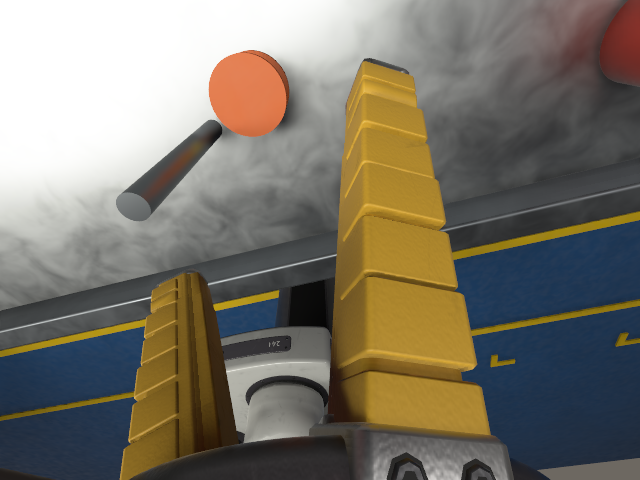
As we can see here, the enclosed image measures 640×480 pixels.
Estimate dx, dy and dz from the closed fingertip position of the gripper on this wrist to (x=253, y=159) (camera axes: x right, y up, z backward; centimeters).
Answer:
(-7.8, 9.9, -21.1)

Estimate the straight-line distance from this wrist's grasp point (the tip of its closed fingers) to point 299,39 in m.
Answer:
0.24

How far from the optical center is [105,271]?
0.44 meters

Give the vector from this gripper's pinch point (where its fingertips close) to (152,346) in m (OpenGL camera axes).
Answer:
(-0.060, -0.034, 0.035)

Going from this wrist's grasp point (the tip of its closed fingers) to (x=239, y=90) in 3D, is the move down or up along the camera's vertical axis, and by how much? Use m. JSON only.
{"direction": "up", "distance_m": 0.135}

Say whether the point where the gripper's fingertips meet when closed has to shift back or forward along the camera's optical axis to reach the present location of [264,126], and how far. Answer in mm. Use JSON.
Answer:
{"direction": "forward", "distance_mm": 139}

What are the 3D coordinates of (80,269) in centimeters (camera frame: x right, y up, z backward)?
(-35.2, -4.3, -44.1)

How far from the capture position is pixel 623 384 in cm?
229.9

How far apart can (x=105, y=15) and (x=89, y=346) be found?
2240 mm

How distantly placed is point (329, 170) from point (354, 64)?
0.11 metres

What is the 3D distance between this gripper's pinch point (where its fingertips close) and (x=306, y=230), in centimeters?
27.0

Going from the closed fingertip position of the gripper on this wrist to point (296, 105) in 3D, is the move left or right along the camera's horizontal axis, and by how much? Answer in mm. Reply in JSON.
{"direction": "left", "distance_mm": 25}

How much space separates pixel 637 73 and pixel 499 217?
0.537 feet

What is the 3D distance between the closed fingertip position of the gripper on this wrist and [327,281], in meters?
0.91

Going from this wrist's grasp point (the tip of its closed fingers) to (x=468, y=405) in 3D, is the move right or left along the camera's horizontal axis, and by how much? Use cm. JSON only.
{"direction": "right", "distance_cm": 1.9}

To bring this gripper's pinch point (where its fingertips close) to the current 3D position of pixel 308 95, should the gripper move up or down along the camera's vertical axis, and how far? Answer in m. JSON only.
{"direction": "up", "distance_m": 0.156}

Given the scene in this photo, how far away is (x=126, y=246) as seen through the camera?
0.42 m

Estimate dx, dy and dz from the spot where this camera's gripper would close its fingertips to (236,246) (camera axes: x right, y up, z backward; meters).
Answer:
(-0.118, -0.005, -0.282)

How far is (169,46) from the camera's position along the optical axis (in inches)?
11.31

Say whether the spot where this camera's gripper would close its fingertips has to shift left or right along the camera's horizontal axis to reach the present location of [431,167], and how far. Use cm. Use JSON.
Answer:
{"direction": "right", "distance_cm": 2.5}
